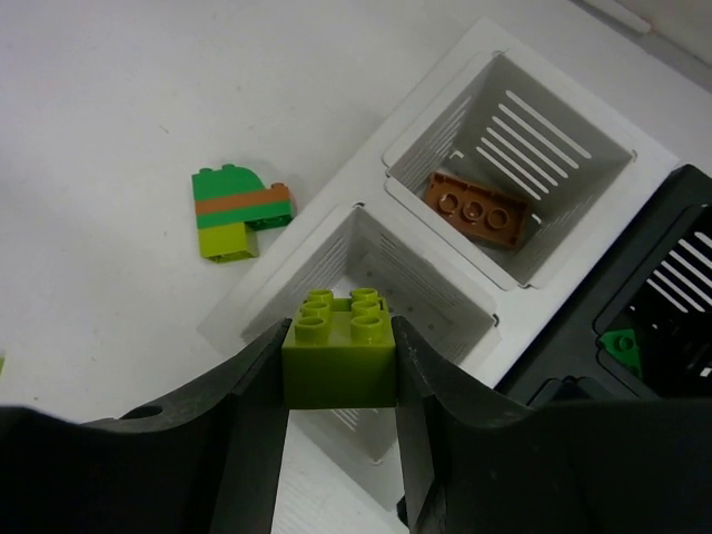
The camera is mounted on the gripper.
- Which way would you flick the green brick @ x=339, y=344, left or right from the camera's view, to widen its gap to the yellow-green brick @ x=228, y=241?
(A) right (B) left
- (A)
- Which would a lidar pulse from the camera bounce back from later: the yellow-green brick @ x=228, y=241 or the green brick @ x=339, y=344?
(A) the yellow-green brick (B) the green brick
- (A)
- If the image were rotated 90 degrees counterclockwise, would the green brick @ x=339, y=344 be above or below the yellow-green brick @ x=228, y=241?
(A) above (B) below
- (A)
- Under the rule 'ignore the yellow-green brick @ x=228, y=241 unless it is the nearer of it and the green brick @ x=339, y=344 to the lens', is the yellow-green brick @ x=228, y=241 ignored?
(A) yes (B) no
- (A)
